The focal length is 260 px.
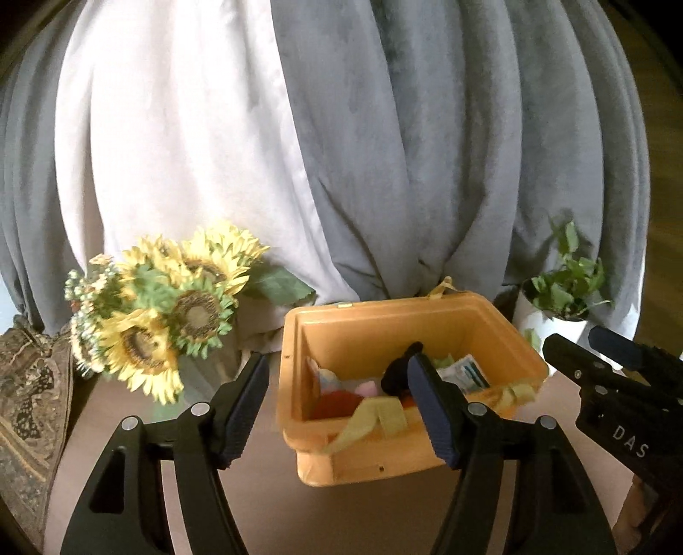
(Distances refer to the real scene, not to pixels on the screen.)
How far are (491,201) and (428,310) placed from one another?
0.183m

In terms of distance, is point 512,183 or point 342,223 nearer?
point 512,183

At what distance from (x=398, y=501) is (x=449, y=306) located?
10.86 inches

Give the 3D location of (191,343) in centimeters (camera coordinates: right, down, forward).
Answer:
(-12.6, 4.5, 19.7)

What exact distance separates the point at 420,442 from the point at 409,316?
6.80 inches

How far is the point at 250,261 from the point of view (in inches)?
12.03

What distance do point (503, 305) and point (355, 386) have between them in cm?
35.9

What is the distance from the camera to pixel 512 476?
0.223 meters

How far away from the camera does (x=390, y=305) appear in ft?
1.156

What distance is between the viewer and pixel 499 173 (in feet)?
0.939

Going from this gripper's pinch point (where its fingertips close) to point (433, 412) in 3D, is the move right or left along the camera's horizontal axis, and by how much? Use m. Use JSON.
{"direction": "right", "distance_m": 0.034}

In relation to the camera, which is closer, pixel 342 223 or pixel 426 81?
pixel 426 81

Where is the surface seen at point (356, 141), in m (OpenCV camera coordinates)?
(0.023, -0.192, 0.299)

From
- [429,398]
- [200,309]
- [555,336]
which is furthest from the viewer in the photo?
[200,309]

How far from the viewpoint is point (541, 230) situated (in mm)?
365

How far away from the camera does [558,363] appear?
0.347ft

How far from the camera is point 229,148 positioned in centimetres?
28.8

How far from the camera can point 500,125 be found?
0.822 ft

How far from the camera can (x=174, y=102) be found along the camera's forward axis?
24.7 centimetres

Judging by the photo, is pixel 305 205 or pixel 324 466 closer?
pixel 324 466

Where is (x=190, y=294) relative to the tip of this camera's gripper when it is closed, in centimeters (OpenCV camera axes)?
(-13.4, -3.1, 8.2)

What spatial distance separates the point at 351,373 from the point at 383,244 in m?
0.204

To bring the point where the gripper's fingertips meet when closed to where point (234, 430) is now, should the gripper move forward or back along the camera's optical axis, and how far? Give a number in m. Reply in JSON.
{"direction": "back", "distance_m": 0.059}

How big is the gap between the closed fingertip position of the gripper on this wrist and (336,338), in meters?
0.231

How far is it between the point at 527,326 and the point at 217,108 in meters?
0.534

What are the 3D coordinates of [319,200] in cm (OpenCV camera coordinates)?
(-3.1, -15.1, 42.1)

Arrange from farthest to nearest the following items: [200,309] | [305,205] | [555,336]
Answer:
[305,205] → [200,309] → [555,336]
